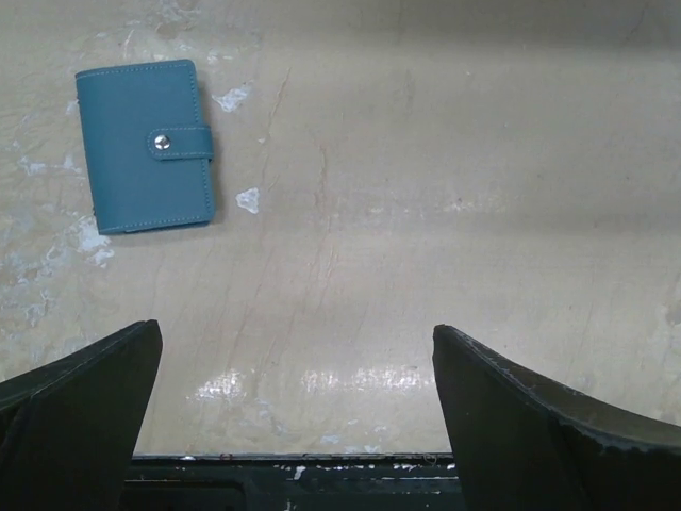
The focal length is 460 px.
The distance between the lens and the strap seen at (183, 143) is 11.2 inches.
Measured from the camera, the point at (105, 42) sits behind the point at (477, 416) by 7.5 inches.
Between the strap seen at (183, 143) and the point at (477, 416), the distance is 9.7 inches.
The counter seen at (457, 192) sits 13.0 inches from the camera.
